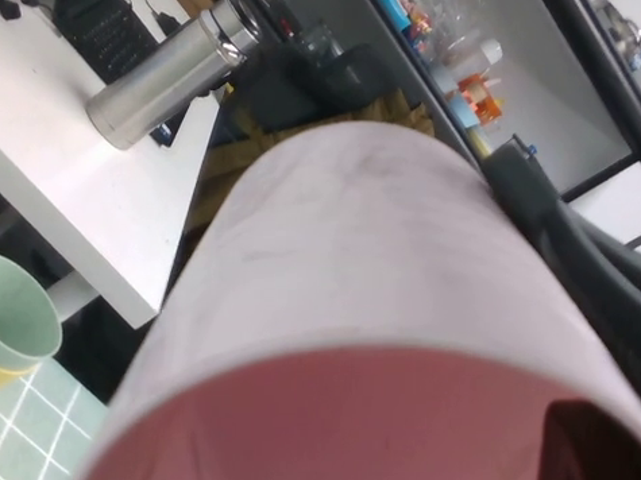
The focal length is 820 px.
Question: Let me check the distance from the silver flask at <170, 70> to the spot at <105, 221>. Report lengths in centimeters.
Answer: 23

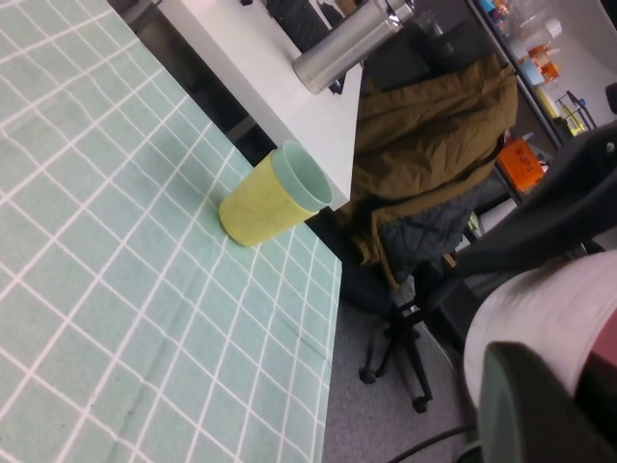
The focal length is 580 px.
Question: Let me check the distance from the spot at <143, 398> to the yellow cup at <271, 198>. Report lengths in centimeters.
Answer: 23

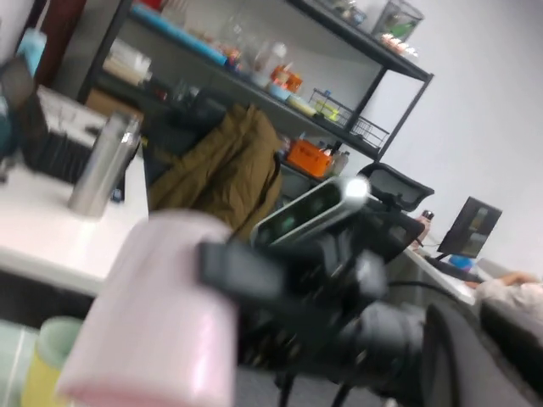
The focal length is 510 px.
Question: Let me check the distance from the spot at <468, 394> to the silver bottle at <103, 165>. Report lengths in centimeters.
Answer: 113

